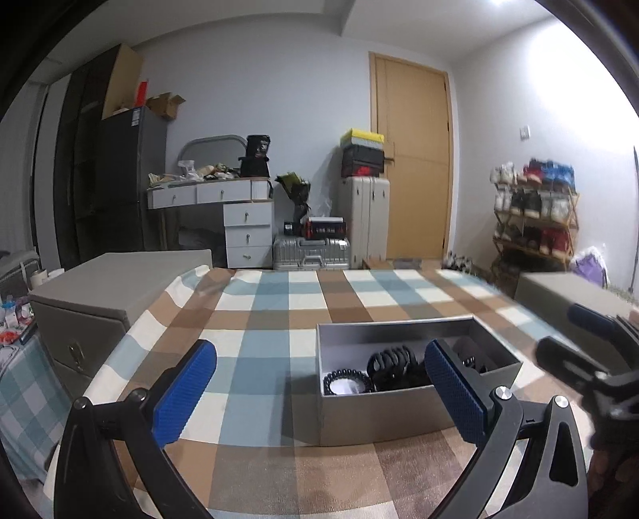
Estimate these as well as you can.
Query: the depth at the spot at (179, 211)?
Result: The camera is 1.892m from the spot at (179, 211).
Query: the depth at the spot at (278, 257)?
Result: The camera is 1.484m from the spot at (278, 257).
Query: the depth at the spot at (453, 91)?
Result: The camera is 1.827m from the spot at (453, 91).
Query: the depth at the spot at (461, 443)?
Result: The camera is 0.149m from the spot at (461, 443).
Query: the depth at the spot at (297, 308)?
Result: The camera is 0.405m from the spot at (297, 308).
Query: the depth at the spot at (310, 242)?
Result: The camera is 1.472m from the spot at (310, 242).
